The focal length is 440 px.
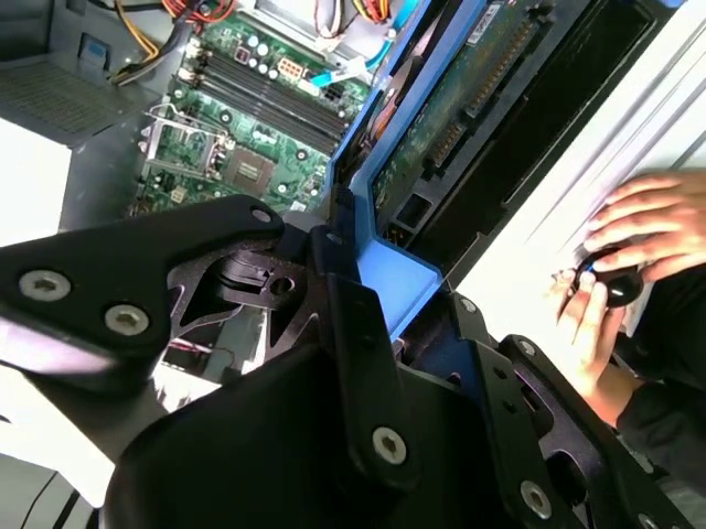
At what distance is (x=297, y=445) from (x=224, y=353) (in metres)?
0.332

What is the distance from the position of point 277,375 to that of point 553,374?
0.077 m

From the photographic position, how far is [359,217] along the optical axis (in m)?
0.141

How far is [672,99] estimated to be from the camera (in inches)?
15.59

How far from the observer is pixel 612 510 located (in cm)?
8.3

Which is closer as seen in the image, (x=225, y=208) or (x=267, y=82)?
(x=225, y=208)

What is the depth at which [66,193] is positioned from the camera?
0.283 meters

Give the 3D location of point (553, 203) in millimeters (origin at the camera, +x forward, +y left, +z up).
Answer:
(451, -210, 61)

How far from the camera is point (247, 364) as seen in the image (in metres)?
0.389

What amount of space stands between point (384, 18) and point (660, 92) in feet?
0.878

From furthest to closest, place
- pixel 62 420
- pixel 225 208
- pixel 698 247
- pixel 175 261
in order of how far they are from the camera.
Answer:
pixel 698 247 → pixel 225 208 → pixel 175 261 → pixel 62 420

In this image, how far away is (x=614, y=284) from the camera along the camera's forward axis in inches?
17.46

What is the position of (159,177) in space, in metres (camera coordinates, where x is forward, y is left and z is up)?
(0.412, 0.182, 0.080)

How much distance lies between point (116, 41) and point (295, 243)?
357 millimetres

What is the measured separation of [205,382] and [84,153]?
7.46 inches

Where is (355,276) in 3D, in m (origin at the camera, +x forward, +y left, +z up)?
(0.107, -0.001, -0.003)

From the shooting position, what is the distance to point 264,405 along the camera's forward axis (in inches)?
2.73

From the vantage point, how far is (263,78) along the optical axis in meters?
0.366

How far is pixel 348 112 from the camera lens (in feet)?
1.260

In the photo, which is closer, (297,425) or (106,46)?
(297,425)

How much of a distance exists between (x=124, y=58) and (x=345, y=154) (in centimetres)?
27.4

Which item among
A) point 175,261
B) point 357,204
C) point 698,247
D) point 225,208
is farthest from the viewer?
point 698,247
